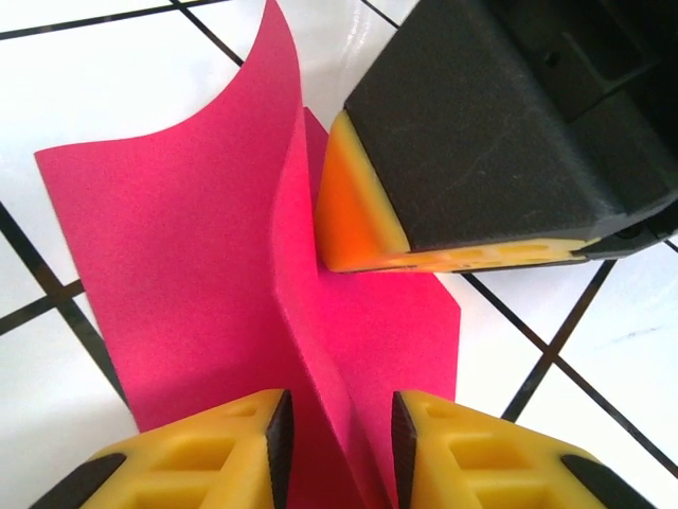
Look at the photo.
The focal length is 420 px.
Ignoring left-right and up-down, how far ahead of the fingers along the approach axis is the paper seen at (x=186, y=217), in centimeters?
4.6 centimeters

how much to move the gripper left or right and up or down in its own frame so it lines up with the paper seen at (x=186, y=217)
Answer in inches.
left: 1.8 inches; up: 1.1 inches

